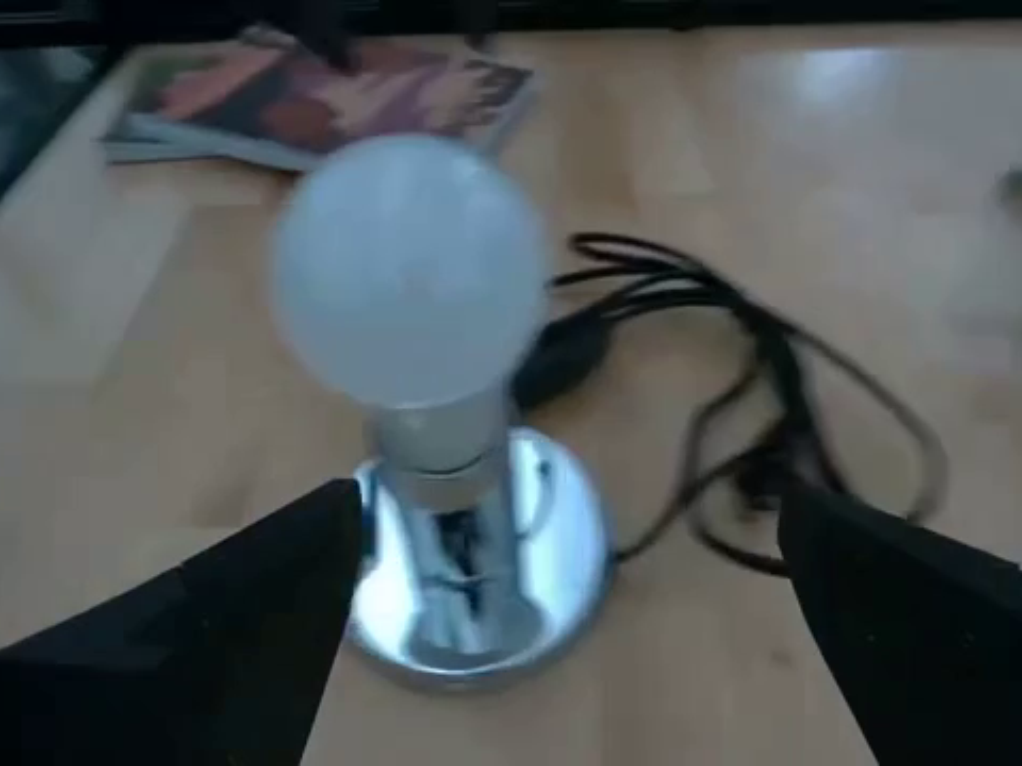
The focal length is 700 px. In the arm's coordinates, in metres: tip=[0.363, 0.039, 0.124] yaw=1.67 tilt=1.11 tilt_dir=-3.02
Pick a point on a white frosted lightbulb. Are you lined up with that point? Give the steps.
White frosted lightbulb: at (409, 256)
Where the gripper would land if it went straight down: (557, 751)
Offset right in the picture: about -0.029 m
Offset up in the picture: about 0.051 m
Picture right, in the arm's axes = (cos(yaw), sin(yaw)) = (cos(1.67), sin(1.67)) = (-0.099, 0.995)
Picture up, in the arm's axes = (-sin(yaw), cos(yaw)) = (-0.995, -0.099)
Move = offset right * picture right + offset up * picture up = -0.029 * (-0.099, 0.995) + 0.051 * (-0.995, -0.099) = (-0.048, -0.034) m
Goal = tip + move = (0.363, 0.039) + (-0.048, -0.034) = (0.315, 0.005) m
Length of the move = sqrt((-0.048)^2 + (-0.034)^2) = 0.059 m
Lined up (within 0.02 m)? 0.059 >= 0.02, so no
